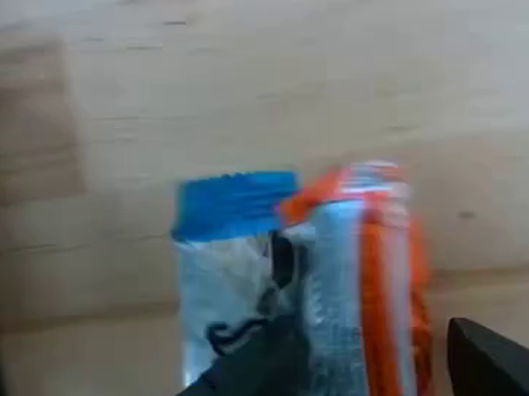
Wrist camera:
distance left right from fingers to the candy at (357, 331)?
0.5 cm left
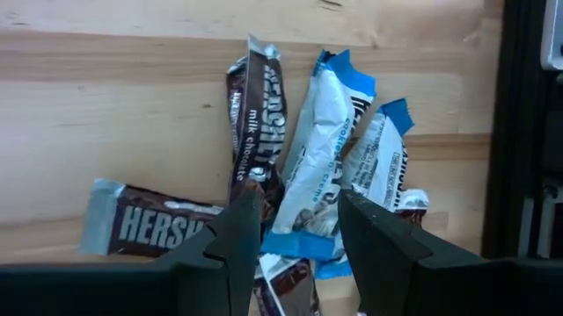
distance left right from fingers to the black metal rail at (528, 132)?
11.3 cm right
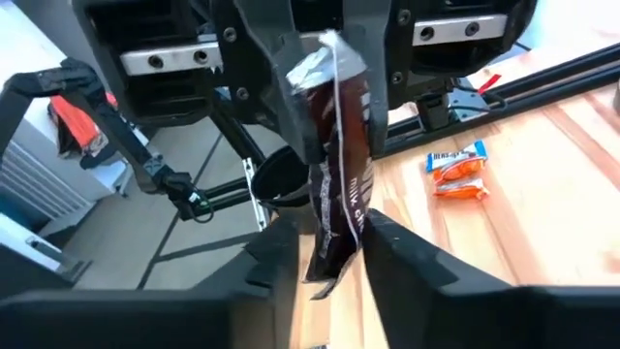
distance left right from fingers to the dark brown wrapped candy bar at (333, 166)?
0.4 cm left
